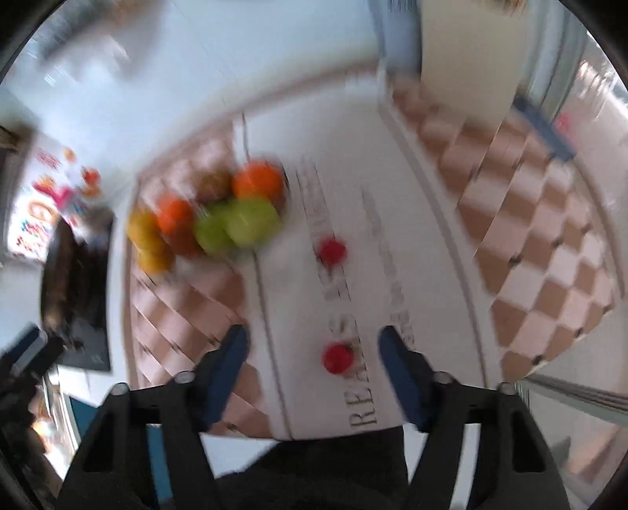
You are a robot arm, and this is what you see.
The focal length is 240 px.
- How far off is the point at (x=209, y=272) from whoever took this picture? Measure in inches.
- 12.4 in.
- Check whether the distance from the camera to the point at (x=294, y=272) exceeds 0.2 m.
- Yes.
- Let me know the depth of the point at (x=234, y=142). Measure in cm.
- 36.9 cm.
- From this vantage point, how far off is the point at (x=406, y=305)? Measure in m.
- 0.232 m.
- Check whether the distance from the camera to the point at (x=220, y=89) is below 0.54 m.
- Yes.
